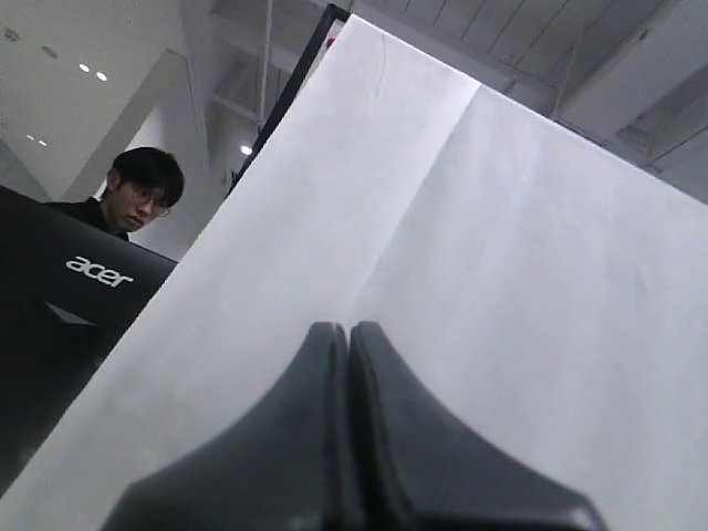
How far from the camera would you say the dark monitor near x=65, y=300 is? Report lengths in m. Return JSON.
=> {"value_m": 0.81}
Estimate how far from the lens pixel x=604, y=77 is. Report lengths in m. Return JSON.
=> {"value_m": 2.04}
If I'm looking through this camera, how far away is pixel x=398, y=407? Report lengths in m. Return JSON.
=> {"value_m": 0.08}
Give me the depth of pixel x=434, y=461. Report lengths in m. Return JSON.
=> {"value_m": 0.06}
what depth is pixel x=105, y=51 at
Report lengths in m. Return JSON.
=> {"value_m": 3.41}
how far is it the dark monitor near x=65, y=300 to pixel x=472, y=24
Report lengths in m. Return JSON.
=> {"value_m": 2.11}
